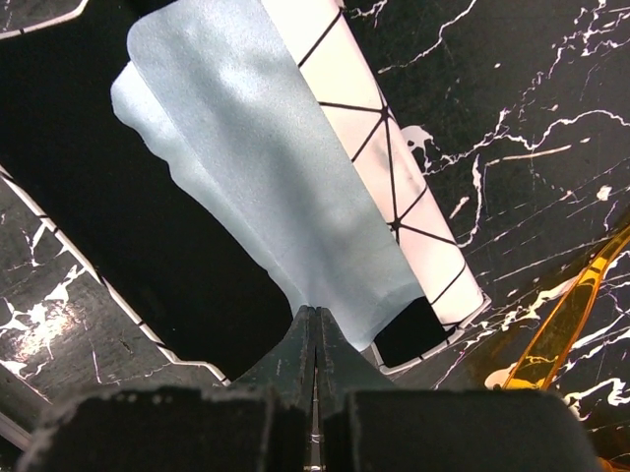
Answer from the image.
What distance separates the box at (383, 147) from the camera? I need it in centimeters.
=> Roughly 11.9 cm from the viewpoint.
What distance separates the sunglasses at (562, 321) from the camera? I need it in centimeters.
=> Roughly 17.5 cm from the viewpoint.
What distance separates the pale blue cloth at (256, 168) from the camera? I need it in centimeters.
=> Roughly 13.5 cm from the viewpoint.
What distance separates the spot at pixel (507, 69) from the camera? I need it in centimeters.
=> Roughly 14.2 cm from the viewpoint.
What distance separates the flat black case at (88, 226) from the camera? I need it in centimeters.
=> Roughly 11.3 cm from the viewpoint.
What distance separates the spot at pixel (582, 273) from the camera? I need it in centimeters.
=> Roughly 17.4 cm from the viewpoint.
